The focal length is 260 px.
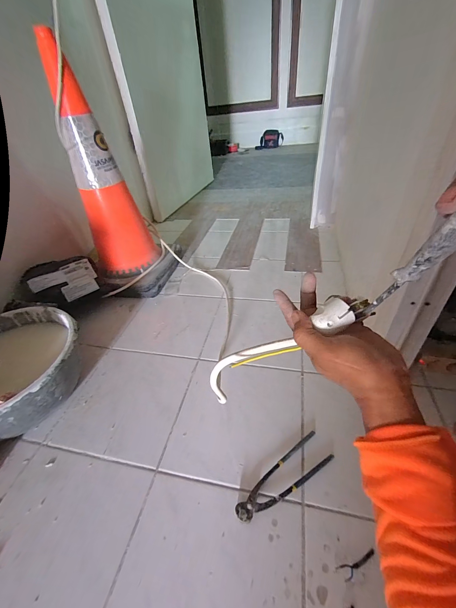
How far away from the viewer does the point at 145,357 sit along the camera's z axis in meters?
0.802

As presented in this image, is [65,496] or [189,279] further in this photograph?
[189,279]

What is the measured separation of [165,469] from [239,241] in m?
1.102

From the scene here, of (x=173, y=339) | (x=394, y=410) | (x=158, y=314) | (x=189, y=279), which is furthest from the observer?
(x=189, y=279)

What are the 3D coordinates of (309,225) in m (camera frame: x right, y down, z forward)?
(0.465, -0.449, 1.477)

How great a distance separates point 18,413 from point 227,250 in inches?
39.69

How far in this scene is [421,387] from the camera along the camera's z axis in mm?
651

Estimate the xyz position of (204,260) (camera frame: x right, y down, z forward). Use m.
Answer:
(-0.115, -0.212, 1.240)

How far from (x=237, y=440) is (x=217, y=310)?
0.468 meters

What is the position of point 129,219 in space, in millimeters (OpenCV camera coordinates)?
(-379, -328, 995)

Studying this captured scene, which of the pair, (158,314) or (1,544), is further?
(158,314)

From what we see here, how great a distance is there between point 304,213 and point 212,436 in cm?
139.7

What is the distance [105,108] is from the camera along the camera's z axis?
4.427ft

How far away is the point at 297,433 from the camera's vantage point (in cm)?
58.8

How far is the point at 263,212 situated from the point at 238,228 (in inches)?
11.53

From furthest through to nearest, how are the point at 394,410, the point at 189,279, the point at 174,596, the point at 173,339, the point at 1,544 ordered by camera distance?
the point at 189,279 > the point at 173,339 > the point at 1,544 > the point at 174,596 > the point at 394,410

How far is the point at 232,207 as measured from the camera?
6.033 ft

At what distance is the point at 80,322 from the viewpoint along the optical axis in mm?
910

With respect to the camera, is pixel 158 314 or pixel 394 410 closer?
pixel 394 410

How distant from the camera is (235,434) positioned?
0.601 meters

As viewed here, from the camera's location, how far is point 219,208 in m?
1.844

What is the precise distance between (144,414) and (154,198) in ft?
4.634

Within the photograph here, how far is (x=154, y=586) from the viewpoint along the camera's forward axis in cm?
41.6
